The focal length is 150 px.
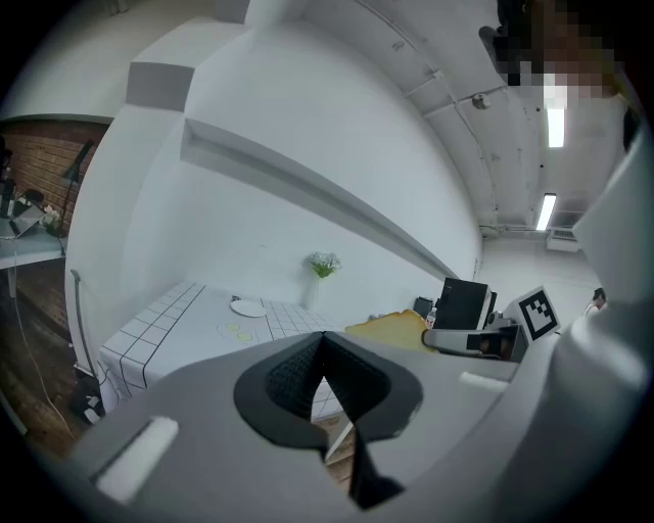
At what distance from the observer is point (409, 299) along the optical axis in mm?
1490

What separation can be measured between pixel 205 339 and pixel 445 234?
214.8 cm

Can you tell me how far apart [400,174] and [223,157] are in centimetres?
113.8

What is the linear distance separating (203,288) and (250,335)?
0.385 meters

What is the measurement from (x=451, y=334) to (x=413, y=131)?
1.738m

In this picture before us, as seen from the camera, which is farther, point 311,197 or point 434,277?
point 434,277

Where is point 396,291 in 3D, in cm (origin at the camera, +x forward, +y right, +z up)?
(135.0, 65.1, -30.6)

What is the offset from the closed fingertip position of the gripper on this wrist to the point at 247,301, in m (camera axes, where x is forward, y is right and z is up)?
(0.540, -0.373, -0.145)

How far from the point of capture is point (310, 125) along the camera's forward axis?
2.053 feet

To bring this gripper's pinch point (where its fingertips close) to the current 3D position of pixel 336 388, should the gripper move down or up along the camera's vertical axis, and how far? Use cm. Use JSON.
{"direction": "down", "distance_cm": 3.7}

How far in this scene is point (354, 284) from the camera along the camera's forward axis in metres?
1.072

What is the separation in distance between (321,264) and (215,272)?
542mm

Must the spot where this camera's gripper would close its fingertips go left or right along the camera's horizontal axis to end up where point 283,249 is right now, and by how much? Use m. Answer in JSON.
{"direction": "left", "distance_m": 0.240}

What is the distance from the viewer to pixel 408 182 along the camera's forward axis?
3.501 feet

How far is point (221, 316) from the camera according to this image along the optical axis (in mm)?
458

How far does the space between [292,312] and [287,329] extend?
20.8 cm

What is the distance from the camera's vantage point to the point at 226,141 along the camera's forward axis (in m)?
0.527

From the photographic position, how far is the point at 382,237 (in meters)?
1.147

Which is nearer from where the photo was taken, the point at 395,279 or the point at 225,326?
the point at 225,326

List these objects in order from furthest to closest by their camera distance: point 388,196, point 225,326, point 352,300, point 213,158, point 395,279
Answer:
point 395,279, point 352,300, point 388,196, point 213,158, point 225,326

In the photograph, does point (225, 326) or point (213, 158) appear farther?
point (213, 158)

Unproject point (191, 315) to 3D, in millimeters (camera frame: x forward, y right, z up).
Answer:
(377, -427, -178)

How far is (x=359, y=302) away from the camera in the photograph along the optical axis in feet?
3.695

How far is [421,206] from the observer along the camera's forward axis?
1.193m

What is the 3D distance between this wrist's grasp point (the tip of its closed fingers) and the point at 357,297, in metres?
1.045

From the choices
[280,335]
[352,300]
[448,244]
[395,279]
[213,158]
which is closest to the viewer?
[280,335]

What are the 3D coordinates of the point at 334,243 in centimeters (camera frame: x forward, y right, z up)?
(94.7, 4.6, 9.5)
